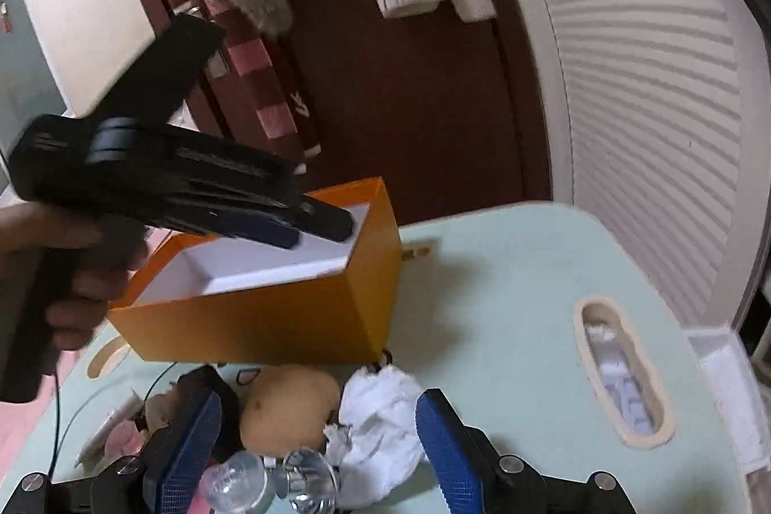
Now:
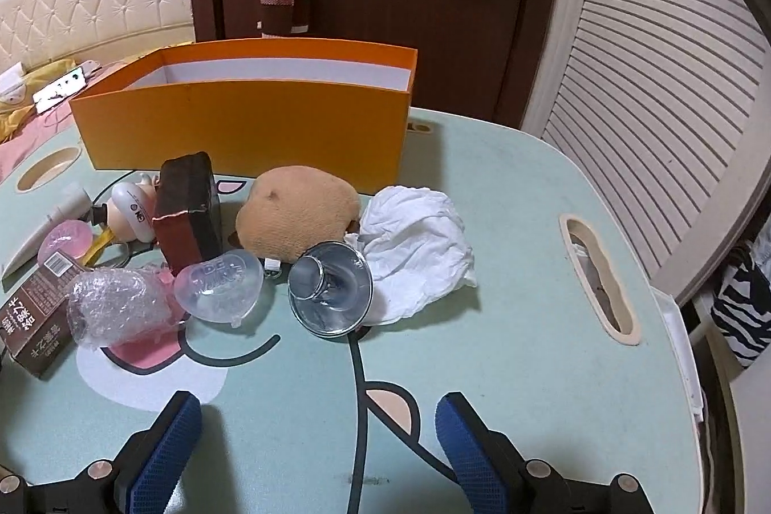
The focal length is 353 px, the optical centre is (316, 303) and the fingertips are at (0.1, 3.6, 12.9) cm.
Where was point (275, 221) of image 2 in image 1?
[262, 429]
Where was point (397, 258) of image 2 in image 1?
[370, 444]
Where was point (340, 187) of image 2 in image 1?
[314, 384]
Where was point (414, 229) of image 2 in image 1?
[375, 419]
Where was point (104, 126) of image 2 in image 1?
[136, 332]
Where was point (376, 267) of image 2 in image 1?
[357, 451]
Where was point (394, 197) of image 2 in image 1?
[355, 388]
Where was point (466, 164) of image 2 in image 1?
[466, 280]
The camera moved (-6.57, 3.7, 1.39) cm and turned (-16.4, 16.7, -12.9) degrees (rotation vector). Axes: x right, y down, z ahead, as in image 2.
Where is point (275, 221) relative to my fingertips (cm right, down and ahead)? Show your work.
Match in image 1: (262, 429)
Lens distortion: small
Without the rotation = (262, 429) rotated by (16.4, -16.7, 12.9) degrees = (137, 302)
Shift in x = 137 - 275 = -138 px
Pixels from centre = 137 - 316 = -179 px
Depth = (focal length * move right - pixels from centre * move ahead) / shift = (353 * (-6.57) - (-179) * 1.39) / (-138) = (-2319.21 - (-248.81)) / (-138) = -2070.4 / (-138) = 15.0 cm
Right of the camera = (x - centre x) * depth / focal length = (275 - 316) * 15.0 / 353 = -1.7 cm
Down from the camera = (y - centre y) * depth / focal length = (221 - 303) * 15.0 / 353 = -3.5 cm
Offset = (right, down, depth) - fingertips = (-1.7, -3.5, 15.0) - (0.1, 3.6, 12.9) = (-1.8, -7.1, 2.1) cm
Between the fingers? no
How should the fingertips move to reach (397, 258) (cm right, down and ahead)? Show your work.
Match in image 1: (370, 444)
Lens distortion: small
Without the rotation = (370, 444) rotated by (16.4, -16.7, 12.9) degrees = (246, 334)
Shift in x = 246 - 397 = -151 px
Pixels from centre = 246 - 316 = -70 px
Depth = (focal length * move right - pixels from centre * move ahead) / shift = (353 * (-6.57) - (-70) * 1.39) / (-151) = (-2319.21 - (-97.3)) / (-151) = -2221.91 / (-151) = 14.7 cm
Right of the camera = (x - centre x) * depth / focal length = (397 - 316) * 14.7 / 353 = 3.4 cm
Down from the camera = (y - centre y) * depth / focal length = (258 - 303) * 14.7 / 353 = -1.9 cm
Offset = (right, down, depth) - fingertips = (3.4, -1.9, 14.7) - (0.1, 3.6, 12.9) = (3.3, -5.5, 1.8) cm
Between the fingers? no
